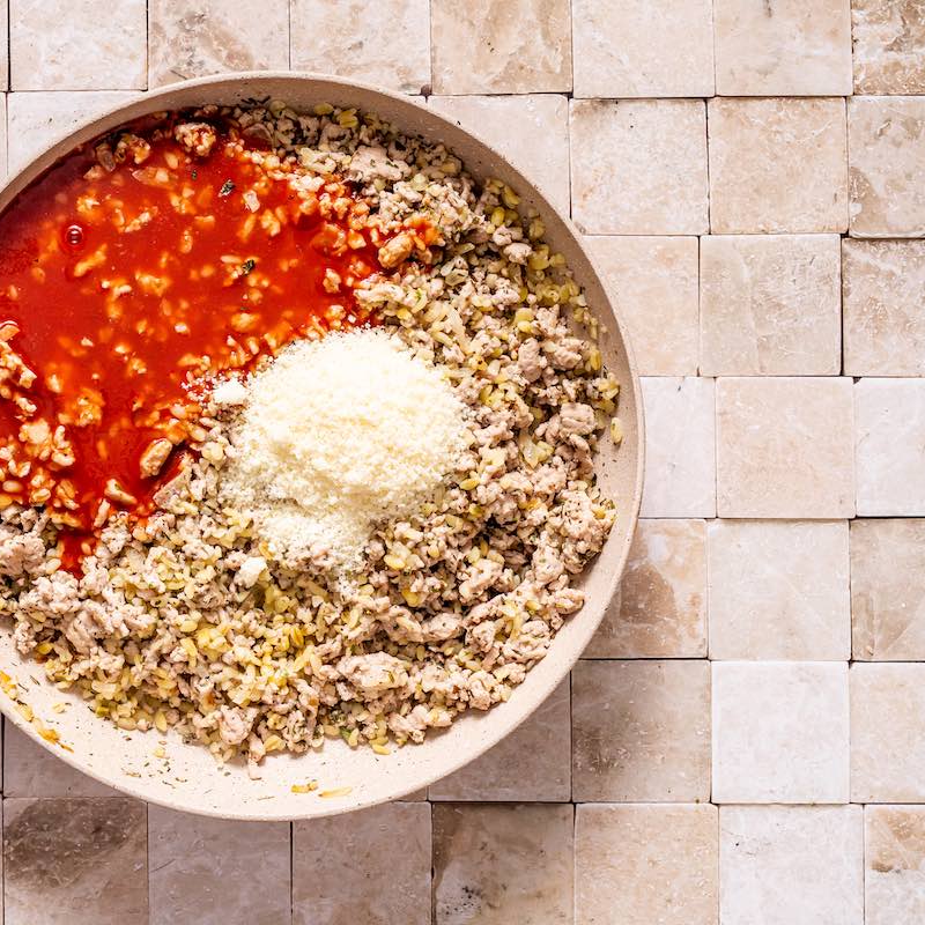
To pick up the grated parmesan cheese seen at (342, 442), how wide is it across, in inches?
It measures about 3.1 in.
Now find how far the grated parmesan cheese seen at (342, 442) is from the red sauce pool seen at (131, 308). I need it in inches.
3.4 in
